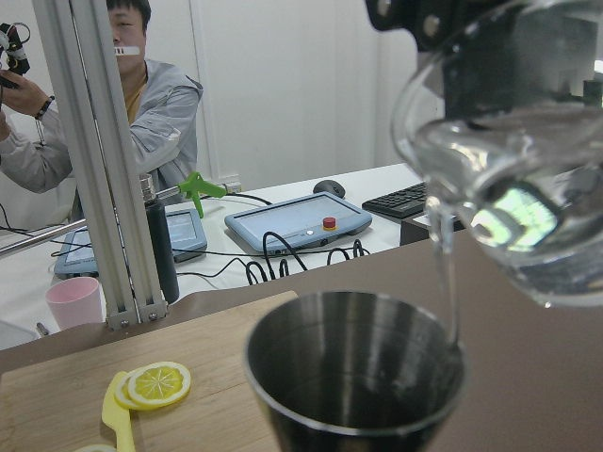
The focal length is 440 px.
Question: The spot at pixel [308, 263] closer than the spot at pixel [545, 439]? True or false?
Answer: false

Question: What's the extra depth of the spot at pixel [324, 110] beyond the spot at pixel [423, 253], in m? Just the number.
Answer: 2.042

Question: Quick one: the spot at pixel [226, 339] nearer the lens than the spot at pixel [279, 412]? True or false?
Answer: false

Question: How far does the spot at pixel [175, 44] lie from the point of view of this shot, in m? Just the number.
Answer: 2.253

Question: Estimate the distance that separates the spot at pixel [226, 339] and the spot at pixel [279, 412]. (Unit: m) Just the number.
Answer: 0.338

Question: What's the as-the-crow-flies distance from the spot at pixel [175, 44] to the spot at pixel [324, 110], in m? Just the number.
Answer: 0.944

